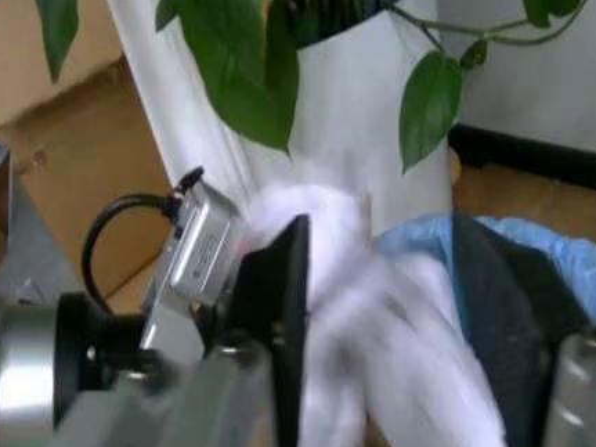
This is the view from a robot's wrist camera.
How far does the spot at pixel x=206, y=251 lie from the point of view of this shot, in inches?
approximately 9.6 in
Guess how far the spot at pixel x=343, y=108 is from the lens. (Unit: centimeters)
approximately 61.6 cm
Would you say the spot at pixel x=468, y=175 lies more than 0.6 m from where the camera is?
yes
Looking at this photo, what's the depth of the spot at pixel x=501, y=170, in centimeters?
approximately 99.8 cm
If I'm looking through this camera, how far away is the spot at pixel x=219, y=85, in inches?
approximately 20.8 in
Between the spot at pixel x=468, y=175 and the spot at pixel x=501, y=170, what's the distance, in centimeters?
approximately 7.5 cm
